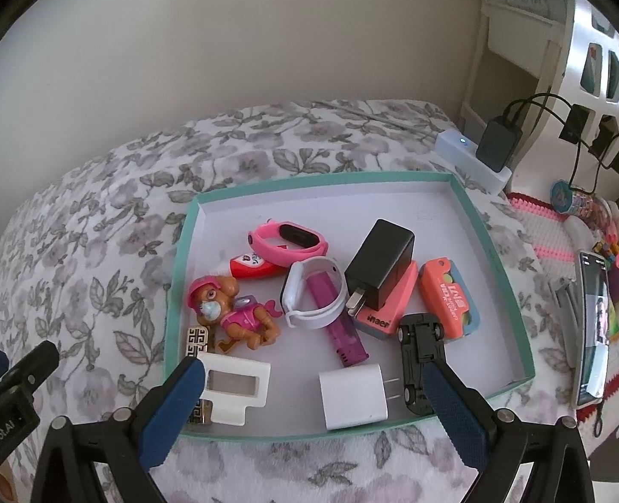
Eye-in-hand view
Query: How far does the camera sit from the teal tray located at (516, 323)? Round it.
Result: Close to 0.17 m.
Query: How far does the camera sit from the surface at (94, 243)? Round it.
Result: Close to 0.29 m.
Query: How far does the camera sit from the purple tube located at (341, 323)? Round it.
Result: Close to 0.19 m.
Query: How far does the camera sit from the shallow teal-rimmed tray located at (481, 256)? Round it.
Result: Close to 0.22 m.
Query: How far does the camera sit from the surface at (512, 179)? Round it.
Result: Close to 0.29 m.
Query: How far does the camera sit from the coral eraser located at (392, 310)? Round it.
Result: Close to 0.18 m.
